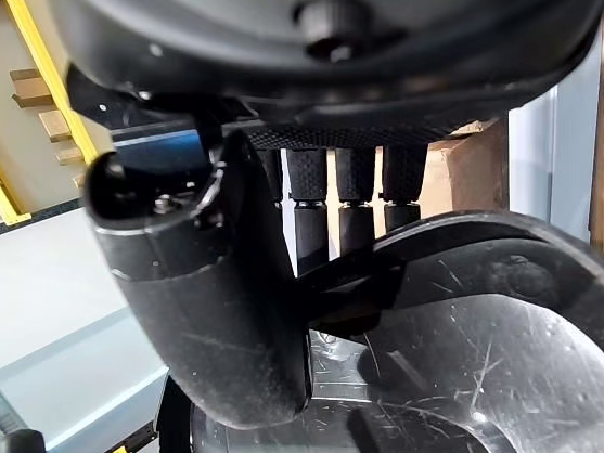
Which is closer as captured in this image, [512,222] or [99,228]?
[99,228]

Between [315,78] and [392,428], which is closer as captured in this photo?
[315,78]

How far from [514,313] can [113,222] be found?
0.10m

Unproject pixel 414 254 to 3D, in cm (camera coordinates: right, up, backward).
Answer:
(3.2, -0.8, -9.2)

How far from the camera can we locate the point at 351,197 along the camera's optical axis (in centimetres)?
13.4

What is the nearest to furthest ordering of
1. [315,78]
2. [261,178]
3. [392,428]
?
[315,78]
[261,178]
[392,428]

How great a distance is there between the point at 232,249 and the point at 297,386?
0.04 m

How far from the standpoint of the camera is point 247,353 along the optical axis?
6.8 centimetres

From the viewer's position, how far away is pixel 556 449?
0.09 m

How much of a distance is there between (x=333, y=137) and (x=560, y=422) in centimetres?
10.1

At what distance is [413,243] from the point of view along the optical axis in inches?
3.59

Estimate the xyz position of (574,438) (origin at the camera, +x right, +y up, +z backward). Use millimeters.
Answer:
(75, -58, -84)

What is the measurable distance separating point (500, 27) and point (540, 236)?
5.6 centimetres

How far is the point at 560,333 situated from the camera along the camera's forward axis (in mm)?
84

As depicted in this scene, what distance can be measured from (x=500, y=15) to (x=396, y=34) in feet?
0.04

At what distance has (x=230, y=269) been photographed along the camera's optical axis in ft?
0.19

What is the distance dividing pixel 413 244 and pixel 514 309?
1.35 inches

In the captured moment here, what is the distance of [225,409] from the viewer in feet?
0.25

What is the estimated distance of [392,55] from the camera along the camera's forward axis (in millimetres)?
45

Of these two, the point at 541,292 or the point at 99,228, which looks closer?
the point at 99,228

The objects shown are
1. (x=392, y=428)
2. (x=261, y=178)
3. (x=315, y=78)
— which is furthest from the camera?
(x=392, y=428)

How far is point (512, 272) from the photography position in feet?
0.28

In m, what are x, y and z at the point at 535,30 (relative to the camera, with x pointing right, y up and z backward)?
(0.031, 0.026, -0.043)
